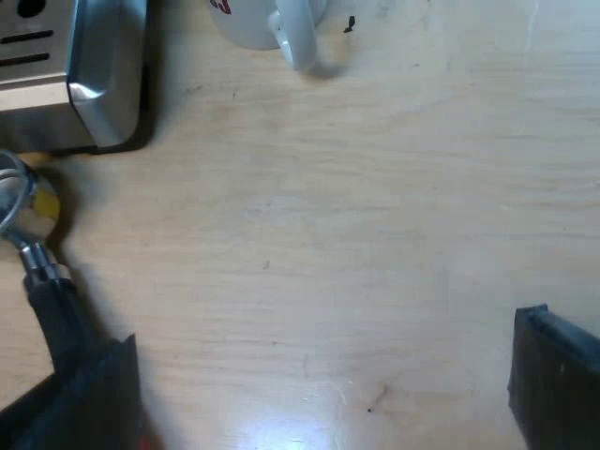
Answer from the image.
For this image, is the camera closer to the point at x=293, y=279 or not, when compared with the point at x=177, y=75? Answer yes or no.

yes

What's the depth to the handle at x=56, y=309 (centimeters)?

31.0

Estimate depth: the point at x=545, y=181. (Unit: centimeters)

31.5

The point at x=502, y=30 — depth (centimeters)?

35.1

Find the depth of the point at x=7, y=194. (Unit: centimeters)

33.6

